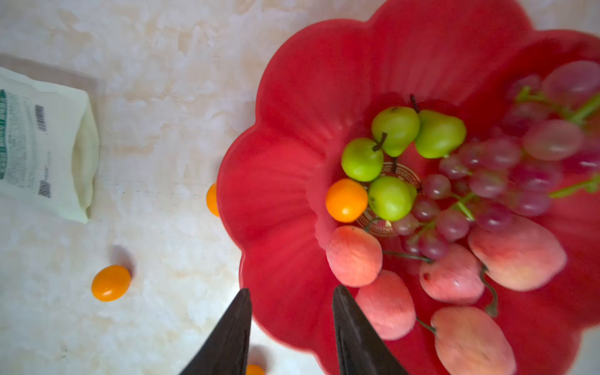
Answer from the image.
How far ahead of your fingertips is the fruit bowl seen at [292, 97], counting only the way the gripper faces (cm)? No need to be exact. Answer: 9 cm.
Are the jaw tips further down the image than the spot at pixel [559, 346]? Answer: No.
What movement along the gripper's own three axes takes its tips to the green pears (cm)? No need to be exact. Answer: Right 7 cm / up 1 cm / forward 7 cm.
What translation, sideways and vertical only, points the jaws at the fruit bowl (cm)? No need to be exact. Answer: Right 0 cm / up 7 cm.
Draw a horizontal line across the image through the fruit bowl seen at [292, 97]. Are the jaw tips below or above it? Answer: Below.
